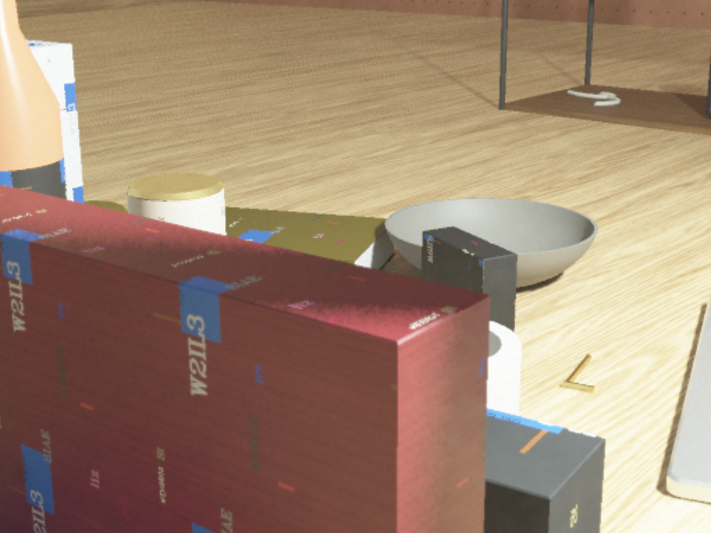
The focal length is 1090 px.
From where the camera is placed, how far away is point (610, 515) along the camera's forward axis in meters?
0.582

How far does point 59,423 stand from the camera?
0.447 meters

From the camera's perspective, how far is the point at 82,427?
437mm

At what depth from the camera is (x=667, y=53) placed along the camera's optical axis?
2.382 metres

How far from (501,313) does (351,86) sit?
4.129 feet

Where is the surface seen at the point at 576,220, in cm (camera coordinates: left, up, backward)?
(-19.5, 4.1, -97.5)

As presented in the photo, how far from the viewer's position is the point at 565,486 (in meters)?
0.461

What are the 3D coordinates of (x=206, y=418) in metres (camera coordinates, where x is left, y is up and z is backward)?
(0.053, -0.054, -0.388)

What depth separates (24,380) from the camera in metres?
0.455

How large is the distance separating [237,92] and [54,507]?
1.546 meters

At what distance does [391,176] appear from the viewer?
131.8cm

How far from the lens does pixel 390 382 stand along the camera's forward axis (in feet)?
1.089

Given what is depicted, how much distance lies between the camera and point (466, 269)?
796 millimetres

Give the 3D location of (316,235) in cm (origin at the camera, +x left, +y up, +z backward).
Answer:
(3.4, 2.7, -95.8)
